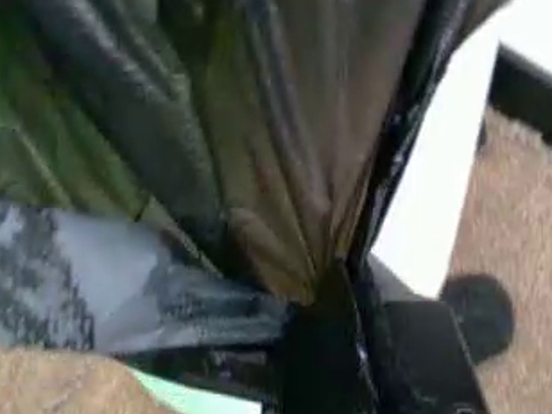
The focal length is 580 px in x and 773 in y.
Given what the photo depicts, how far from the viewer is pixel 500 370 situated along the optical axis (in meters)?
0.454

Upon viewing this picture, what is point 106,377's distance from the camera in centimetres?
44.3

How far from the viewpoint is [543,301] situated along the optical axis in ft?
1.584

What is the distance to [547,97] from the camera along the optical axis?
0.533 metres

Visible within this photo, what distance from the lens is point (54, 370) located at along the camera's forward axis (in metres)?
0.445

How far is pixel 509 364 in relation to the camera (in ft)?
1.497

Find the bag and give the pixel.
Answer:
(176, 65)
